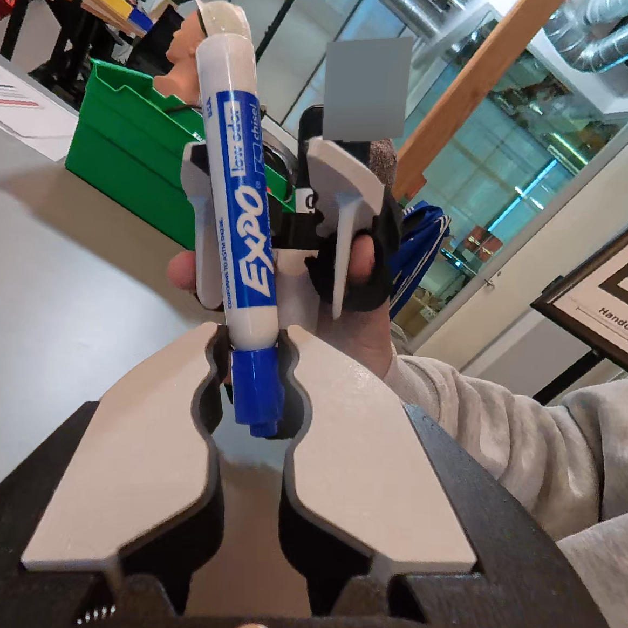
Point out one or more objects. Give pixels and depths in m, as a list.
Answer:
- white marker [240, 203]: 0.132 m
- green bin [128, 136]: 0.417 m

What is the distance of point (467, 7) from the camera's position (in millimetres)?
4717

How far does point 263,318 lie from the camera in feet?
0.438

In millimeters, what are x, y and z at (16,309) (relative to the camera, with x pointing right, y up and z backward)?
(-170, 2, -226)

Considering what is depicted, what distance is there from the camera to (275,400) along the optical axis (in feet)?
0.438

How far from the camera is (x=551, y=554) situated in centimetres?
6.7

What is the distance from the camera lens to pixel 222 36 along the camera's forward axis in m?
0.132

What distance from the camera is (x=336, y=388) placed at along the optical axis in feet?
0.318

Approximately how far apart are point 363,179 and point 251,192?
0.052 metres

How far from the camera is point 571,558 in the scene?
0.280m

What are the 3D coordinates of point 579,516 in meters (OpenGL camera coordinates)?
(0.189, -0.153, -0.335)

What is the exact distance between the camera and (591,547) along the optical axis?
0.278m

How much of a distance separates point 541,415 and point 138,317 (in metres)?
0.326
